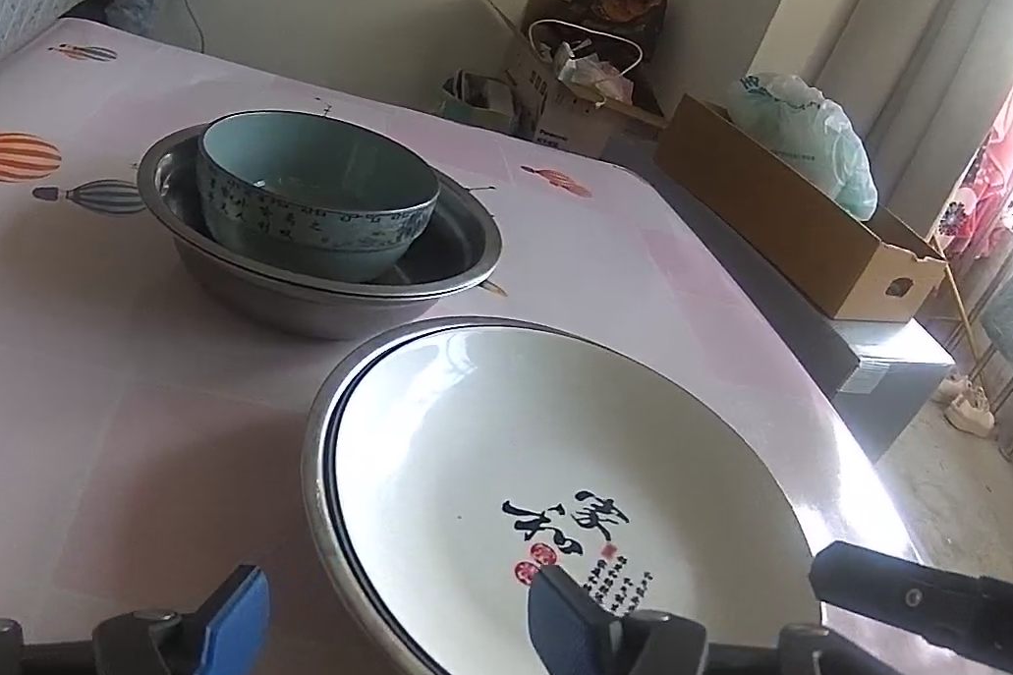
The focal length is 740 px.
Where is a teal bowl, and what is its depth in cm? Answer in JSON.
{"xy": [301, 172], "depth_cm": 36.5}
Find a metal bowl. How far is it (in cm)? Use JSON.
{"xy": [268, 301], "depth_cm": 29.1}
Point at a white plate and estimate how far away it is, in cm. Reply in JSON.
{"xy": [470, 451], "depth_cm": 26.8}
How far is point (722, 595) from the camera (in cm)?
25.5
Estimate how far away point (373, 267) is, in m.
0.318
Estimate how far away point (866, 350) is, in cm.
76.7
